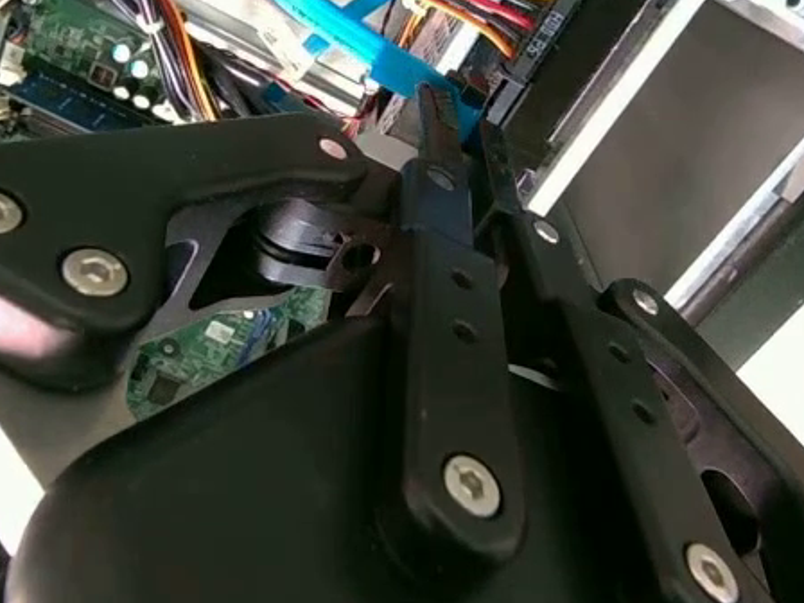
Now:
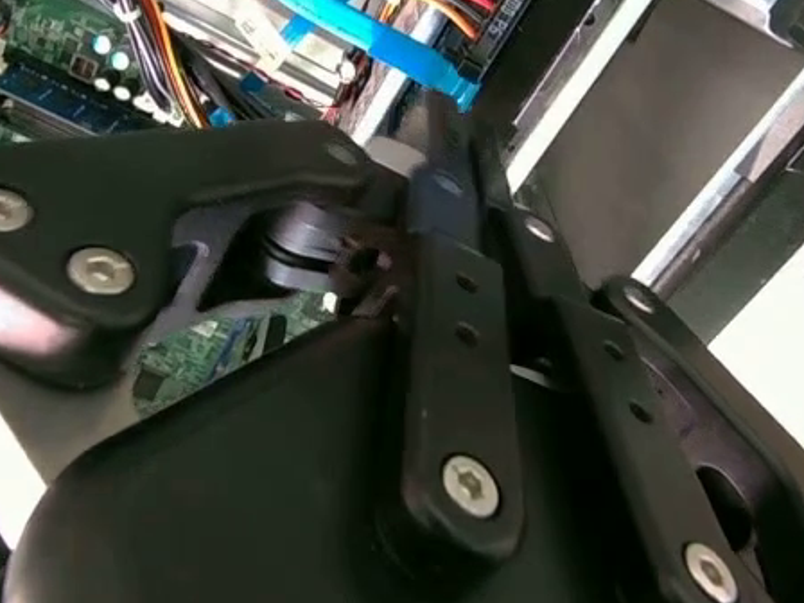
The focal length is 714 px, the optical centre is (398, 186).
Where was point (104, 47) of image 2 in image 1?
[124, 55]
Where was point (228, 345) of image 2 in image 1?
[245, 351]
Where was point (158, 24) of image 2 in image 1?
[181, 34]
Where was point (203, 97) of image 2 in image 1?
[223, 106]
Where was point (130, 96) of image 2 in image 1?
[149, 104]
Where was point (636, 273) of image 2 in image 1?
[667, 290]
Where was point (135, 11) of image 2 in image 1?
[158, 22]
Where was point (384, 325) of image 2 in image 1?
on the gripper
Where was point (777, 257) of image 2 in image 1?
out of view
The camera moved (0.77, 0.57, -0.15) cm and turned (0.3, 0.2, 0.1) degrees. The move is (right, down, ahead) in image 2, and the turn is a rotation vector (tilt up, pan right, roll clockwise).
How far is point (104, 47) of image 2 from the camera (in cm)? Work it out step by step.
Same point in image 1: (124, 55)
Lens distortion: small
Without the rotation = (124, 55) rotated by (-0.3, -0.2, -0.1) degrees = (121, 59)
Disparity in x = 121 - 104 = 17 px
Pixels from centre = 121 - 398 = -277 px
Depth = (focal length * move right - pixels from centre * move ahead) / disparity = (714 * 0.77 - (-277) * (-0.15)) / 17 = (549.78 - 41.55) / 17 = 508.23 / 17 = 29.9 cm
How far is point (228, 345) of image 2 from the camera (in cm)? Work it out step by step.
Same point in image 1: (245, 351)
Lens distortion: small
Without the rotation = (245, 351) rotated by (-0.3, -0.2, -0.1) degrees = (242, 355)
Disparity in x = 242 - 228 = 14 px
Pixels from centre = 242 - 398 = -156 px
Depth = (focal length * move right - pixels from centre * move ahead) / disparity = (714 * 0.77 - (-156) * (-0.15)) / 14 = (549.78 - 23.4) / 14 = 526.38 / 14 = 37.6 cm
